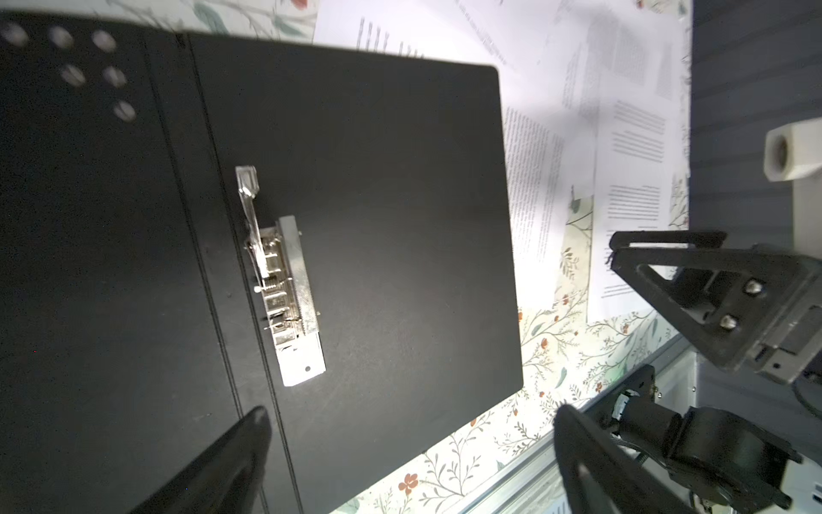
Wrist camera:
How much do the fingers need to go left or right to get in line with the metal clip at pixel (x=275, y=249)? [centimetres] Round it.
Answer:
left 9 cm
What depth does the camera see the metal clip at pixel (x=275, y=249) at? [centimetres] Round it.
Answer:
around 19 cm
